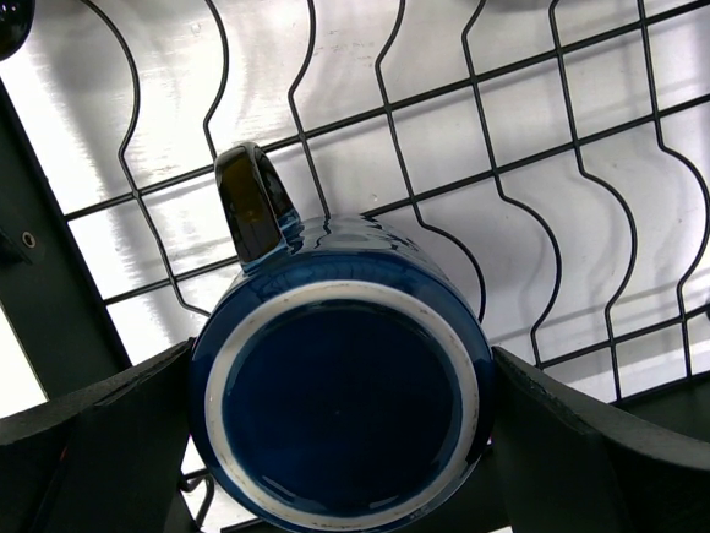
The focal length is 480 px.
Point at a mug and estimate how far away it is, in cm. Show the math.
Pixel: (342, 362)
Opposite edges: (202, 330), (493, 364)
Apparent span = sqrt((493 - 202)^2 + (364 - 330)^2) = 293 px
Actual span: about 7.5 cm
Depth = focal length * actual span / apparent span = 480 * 7.5 / 293 = 12.3 cm
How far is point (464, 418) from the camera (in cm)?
12.3
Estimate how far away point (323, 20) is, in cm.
19.5
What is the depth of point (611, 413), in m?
0.091
